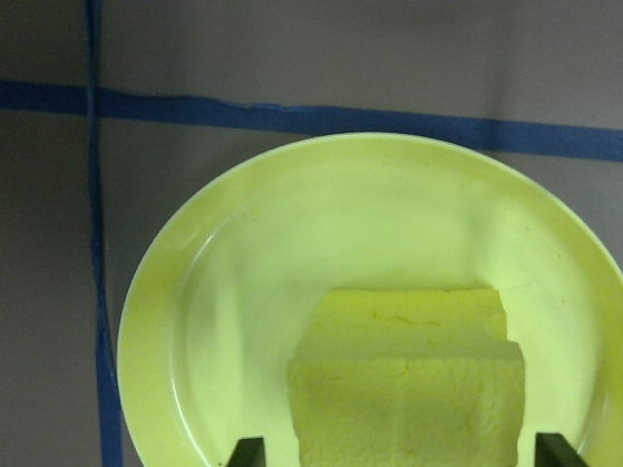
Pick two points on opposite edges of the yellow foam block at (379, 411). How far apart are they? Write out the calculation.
True size ≈ 6.7 cm
Endpoints: (291, 411), (523, 411)
Apparent size = 523 − 291 = 232 px
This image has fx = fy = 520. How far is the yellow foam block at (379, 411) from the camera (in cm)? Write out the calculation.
Distance = focal length × true size / apparent size = 520 × 6.7 / 232 = 15.0 cm
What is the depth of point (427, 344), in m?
0.157
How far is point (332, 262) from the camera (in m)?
0.198
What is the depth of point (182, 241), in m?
0.197
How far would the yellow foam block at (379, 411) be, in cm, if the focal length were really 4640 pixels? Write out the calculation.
Distance = focal length × true size / apparent size = 4640 × 6.7 / 232 = 134.0 cm
